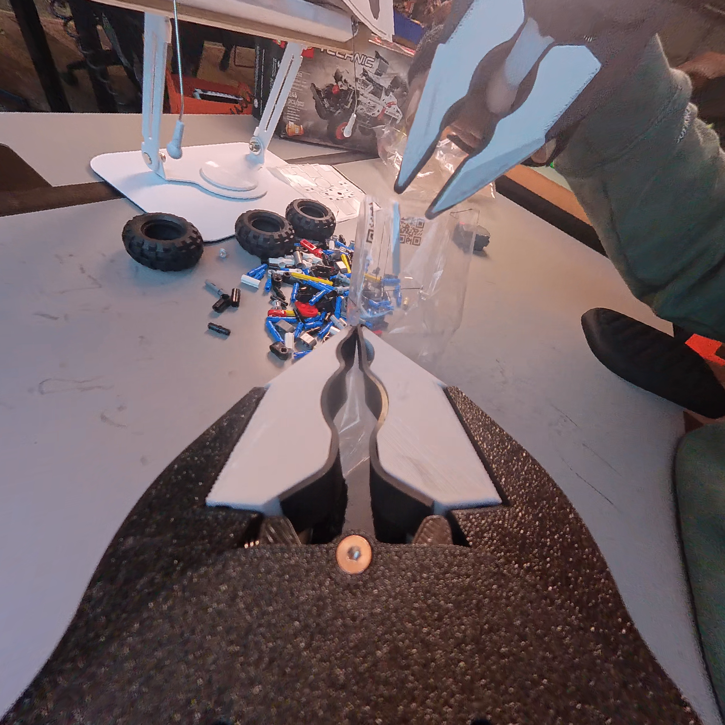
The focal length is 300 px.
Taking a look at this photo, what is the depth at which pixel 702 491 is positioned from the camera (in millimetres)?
248

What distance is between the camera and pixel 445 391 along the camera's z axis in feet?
0.31

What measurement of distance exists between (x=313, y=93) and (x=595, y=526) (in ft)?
2.07

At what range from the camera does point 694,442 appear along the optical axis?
0.943ft

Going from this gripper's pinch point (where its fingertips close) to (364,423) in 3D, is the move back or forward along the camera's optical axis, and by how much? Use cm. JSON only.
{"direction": "forward", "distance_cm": 6.9}

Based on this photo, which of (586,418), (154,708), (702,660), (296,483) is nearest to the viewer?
(154,708)

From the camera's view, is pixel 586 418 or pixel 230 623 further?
pixel 586 418

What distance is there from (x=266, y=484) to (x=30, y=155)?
0.43 metres

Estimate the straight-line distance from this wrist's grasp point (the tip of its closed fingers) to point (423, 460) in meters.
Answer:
0.09

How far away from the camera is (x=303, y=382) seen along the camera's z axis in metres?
0.10

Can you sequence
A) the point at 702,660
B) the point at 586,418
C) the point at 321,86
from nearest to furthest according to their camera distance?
the point at 702,660 < the point at 586,418 < the point at 321,86

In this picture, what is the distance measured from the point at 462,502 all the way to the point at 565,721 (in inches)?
1.23

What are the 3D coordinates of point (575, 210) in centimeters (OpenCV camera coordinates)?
(42.4, -30.2, 60.5)

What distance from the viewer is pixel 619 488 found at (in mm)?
255

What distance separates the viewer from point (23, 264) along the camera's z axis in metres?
0.22

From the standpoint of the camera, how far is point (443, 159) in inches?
21.52

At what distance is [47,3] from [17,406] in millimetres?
3571

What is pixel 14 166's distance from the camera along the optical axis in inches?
10.85

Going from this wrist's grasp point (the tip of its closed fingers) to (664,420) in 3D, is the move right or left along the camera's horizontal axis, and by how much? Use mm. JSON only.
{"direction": "right", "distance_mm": 329}

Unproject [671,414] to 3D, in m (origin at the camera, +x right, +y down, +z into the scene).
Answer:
(0.349, 0.058, 0.344)

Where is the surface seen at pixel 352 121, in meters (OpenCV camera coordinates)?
(-0.017, -0.406, 0.513)

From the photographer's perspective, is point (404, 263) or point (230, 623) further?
point (404, 263)

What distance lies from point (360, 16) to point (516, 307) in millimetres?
341

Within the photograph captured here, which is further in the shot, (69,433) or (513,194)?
(513,194)

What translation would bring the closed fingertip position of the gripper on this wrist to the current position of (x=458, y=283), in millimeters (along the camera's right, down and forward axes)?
(50, -27, 6)

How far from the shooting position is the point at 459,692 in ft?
0.13

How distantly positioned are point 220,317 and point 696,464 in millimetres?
427
